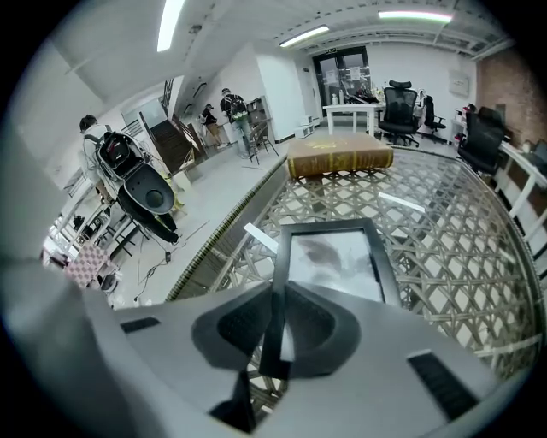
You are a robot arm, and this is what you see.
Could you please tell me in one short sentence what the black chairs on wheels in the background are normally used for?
They are normally used for sitting on, such as when working at a desk.
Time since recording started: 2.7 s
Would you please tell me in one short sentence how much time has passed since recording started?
2.7 seconds have passed since recording started.
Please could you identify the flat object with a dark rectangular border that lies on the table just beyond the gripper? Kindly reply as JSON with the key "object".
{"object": "picture frame"}
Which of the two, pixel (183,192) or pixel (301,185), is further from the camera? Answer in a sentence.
That's pixel (183,192).
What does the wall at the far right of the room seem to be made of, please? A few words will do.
Reddish-brown brick
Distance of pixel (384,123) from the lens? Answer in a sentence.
Its depth is about 126.8 cm.
